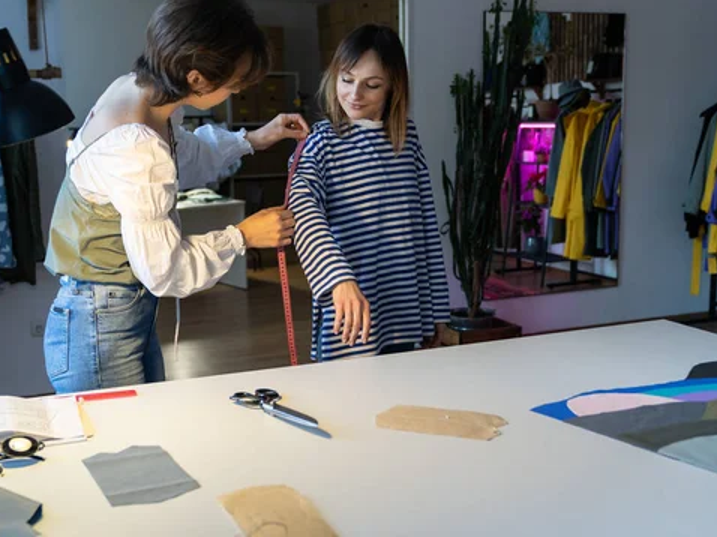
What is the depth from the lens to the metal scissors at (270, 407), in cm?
134.6
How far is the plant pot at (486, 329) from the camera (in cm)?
394.9
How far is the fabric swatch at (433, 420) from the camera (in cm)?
127.6
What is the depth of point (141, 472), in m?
1.09
